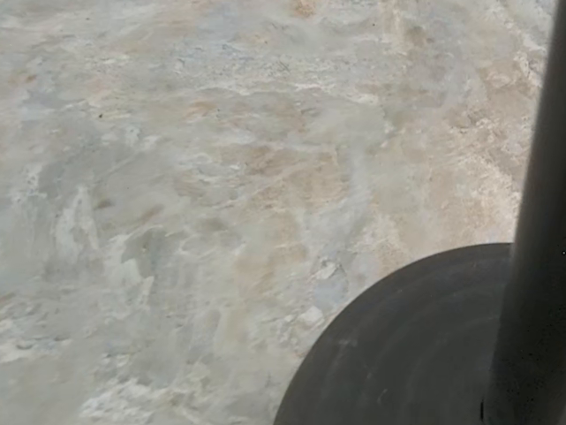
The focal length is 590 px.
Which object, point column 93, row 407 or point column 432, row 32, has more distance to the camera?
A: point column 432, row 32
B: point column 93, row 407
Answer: A
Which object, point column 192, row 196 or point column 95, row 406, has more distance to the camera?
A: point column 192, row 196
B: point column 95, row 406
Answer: A
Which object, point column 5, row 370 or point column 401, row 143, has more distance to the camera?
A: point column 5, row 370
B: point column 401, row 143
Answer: B
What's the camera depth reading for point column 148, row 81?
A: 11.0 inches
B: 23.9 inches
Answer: A
